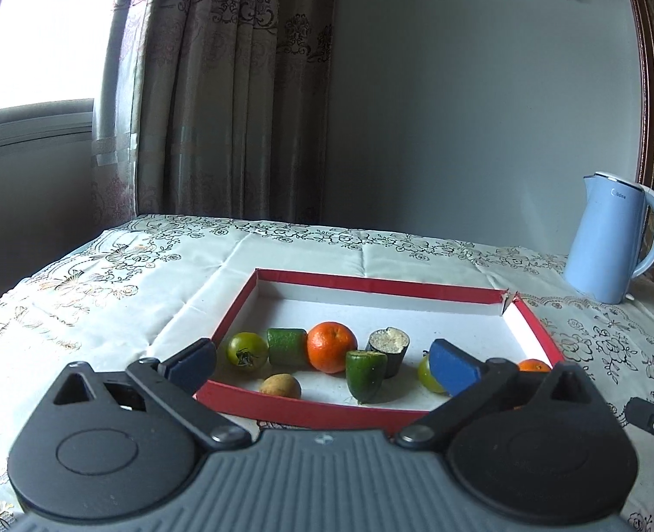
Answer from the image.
3D distance between the point at x=444, y=137 and the point at x=391, y=307 = 35.6 in
3D distance between the point at x=83, y=228 and the point at x=343, y=377 = 30.5 in
3D distance between the point at x=278, y=465 and the point at x=382, y=421 = 6.2 in
distant one of the point at x=83, y=228, the point at x=278, y=465 = the point at x=83, y=228
depth at the point at x=343, y=377 = 10.0 in
the point at x=305, y=286 depth value = 14.2 in
